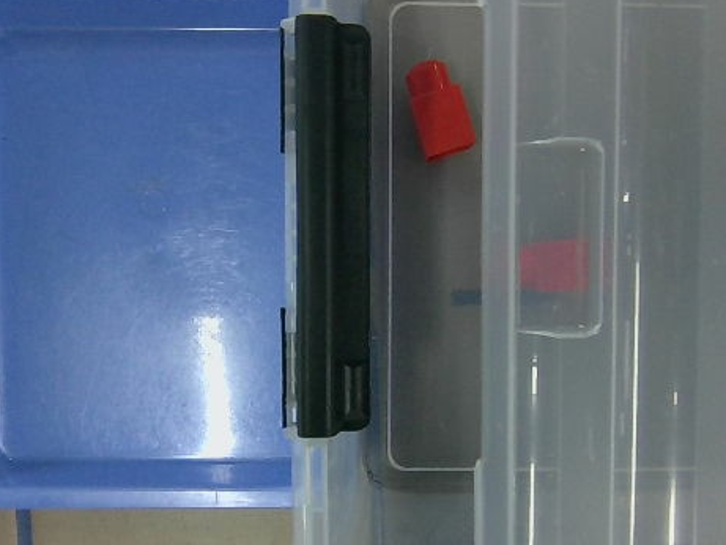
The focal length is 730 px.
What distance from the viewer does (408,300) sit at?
0.480 meters

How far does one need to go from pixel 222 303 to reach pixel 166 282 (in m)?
0.039

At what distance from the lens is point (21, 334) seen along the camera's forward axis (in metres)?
0.486

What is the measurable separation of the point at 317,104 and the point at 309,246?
0.060 m

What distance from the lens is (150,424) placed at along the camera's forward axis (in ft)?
1.599

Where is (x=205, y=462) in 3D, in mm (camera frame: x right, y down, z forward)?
(-106, 128, 489)

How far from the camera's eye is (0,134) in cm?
48.1

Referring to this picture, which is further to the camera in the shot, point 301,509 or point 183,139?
point 183,139

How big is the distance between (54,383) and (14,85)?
7.70 inches

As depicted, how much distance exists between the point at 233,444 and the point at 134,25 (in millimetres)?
279

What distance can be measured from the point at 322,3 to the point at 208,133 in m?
0.191

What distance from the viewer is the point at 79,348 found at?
48.6cm

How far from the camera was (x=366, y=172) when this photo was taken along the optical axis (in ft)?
1.040

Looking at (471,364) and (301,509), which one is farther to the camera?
(471,364)

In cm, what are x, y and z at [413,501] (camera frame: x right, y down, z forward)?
(3.4, 15.4, 48.5)

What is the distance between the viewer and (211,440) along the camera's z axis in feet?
1.602

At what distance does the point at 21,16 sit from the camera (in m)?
0.467

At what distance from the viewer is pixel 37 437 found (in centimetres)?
48.9

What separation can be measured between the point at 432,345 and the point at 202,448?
0.169m

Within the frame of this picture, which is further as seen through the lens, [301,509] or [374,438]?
[374,438]

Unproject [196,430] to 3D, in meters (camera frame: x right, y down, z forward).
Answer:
(-0.112, 0.106, 0.488)
